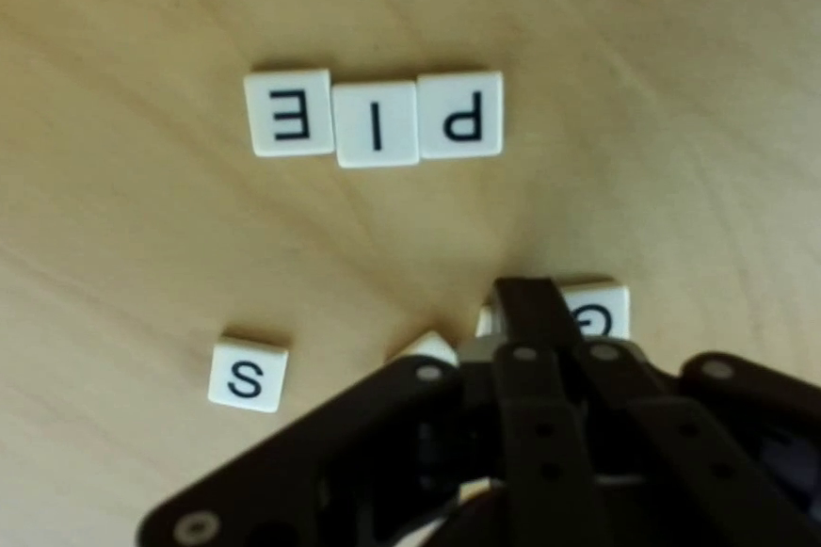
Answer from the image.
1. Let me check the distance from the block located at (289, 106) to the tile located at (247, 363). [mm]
The distance separating the block located at (289, 106) and the tile located at (247, 363) is roughly 68 mm.
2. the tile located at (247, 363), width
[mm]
The real width of the tile located at (247, 363) is roughly 18 mm.
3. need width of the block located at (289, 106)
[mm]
For the block located at (289, 106), the width is 18 mm.
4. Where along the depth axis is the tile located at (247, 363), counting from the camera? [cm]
Seen from the camera, the tile located at (247, 363) lies at a depth of 17.8 cm.
